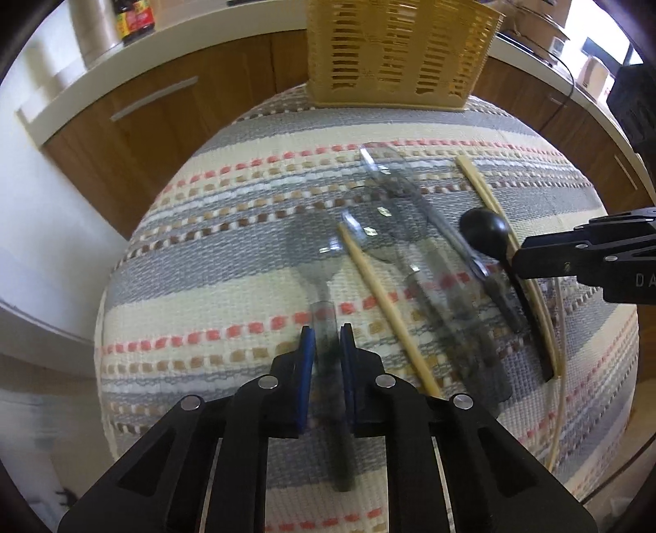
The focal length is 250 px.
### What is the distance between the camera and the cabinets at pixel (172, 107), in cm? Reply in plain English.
From the lens, the cabinets at pixel (172, 107) is about 24.9 cm away.

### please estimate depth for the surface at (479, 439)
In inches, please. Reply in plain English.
Relative to the camera, the surface at (479, 439) sits at a depth of 1.9 in.

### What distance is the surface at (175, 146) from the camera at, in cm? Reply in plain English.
The camera is separated from the surface at (175, 146) by 31.3 cm.

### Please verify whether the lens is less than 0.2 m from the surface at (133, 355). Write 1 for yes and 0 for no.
1

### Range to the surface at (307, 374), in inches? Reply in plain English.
The camera is separated from the surface at (307, 374) by 3.4 in.

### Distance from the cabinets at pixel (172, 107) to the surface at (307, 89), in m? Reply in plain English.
Taking depth into account, the surface at (307, 89) and the cabinets at pixel (172, 107) are 0.205 m apart.

